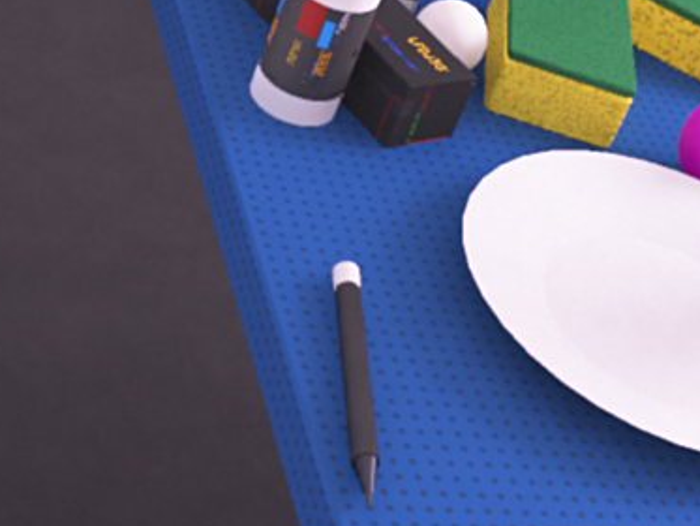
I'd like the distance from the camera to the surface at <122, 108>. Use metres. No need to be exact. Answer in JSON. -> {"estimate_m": 2.1}
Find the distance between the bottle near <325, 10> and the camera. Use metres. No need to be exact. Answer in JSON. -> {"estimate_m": 0.9}
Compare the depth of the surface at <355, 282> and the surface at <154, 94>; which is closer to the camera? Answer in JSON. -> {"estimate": "surface at <355, 282>"}
